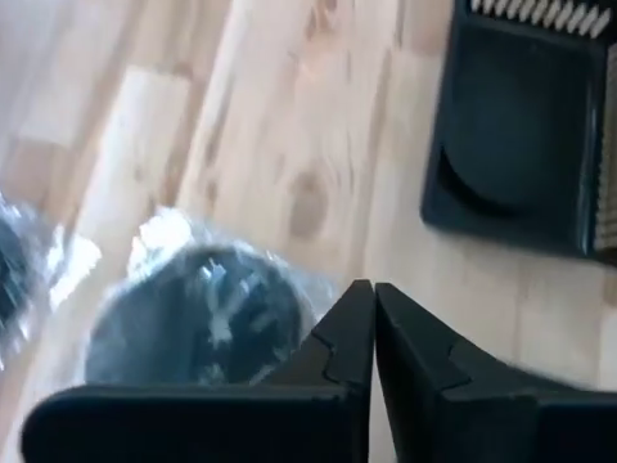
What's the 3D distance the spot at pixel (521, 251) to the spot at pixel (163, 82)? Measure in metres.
About 0.204 m apart.
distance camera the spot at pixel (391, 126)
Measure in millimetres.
219 mm or so.
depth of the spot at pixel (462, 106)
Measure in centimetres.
Around 21.6 cm.
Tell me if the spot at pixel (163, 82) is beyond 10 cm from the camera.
Yes
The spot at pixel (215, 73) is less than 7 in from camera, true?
No
